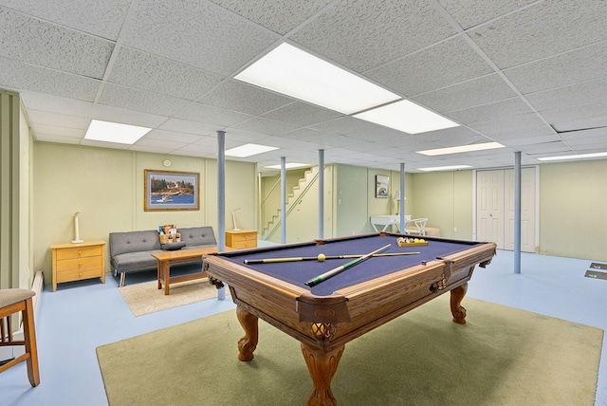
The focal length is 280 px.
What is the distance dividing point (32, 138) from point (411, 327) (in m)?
5.86

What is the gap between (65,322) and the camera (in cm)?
313

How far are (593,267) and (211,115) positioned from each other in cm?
775

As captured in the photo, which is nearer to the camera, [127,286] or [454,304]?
[454,304]

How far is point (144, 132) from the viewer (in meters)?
4.01

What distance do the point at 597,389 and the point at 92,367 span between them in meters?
3.86

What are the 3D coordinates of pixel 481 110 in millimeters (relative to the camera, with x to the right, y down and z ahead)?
(1879, -977, 2996)

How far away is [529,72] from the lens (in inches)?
82.8

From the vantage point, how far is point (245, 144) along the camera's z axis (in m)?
4.90

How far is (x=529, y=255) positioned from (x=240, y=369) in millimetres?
7735

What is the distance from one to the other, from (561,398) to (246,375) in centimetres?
225

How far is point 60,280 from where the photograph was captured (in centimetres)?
427

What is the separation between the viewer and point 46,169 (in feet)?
15.2

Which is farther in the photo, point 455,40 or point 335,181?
point 335,181

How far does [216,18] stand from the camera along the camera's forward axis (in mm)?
1508

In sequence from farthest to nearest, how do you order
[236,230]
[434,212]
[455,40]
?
[434,212] → [236,230] → [455,40]

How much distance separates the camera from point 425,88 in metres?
2.44

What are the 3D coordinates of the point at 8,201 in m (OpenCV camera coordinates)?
(-2.62, -0.01, 2.52)

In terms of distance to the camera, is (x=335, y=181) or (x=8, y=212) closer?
(x=8, y=212)

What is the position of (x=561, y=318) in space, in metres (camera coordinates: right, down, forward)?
(3.02, 1.35, 3.31)

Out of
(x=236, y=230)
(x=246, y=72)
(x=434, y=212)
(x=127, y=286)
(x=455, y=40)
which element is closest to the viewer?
(x=455, y=40)

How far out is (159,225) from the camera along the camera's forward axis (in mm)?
5793

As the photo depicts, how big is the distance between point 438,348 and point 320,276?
164cm
